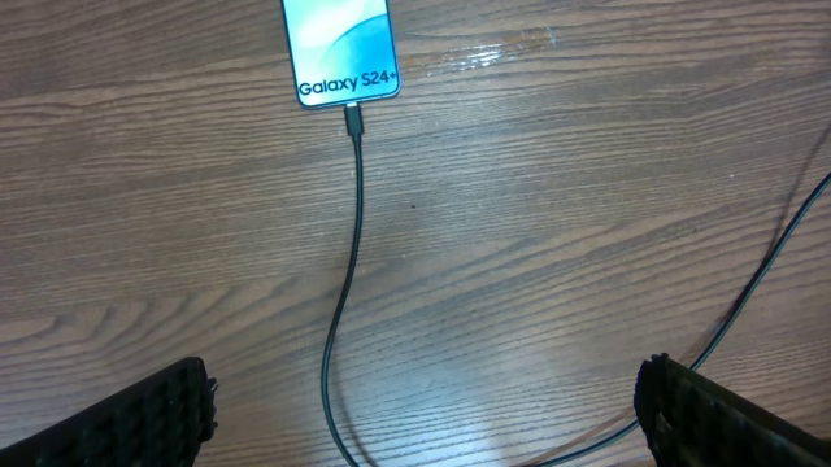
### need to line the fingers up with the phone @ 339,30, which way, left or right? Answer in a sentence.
Compared with the jaws, the phone @ 339,30 is off to the left.

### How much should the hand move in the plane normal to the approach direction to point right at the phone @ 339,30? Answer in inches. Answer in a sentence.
To center the phone @ 339,30 on the tool axis, the gripper moves 2.1 inches to the left and 2.8 inches up.

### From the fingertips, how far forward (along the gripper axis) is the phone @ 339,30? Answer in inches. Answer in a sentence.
Counting only the direction the gripper points, the phone @ 339,30 is ahead of the jaw tips by 10.2 inches.

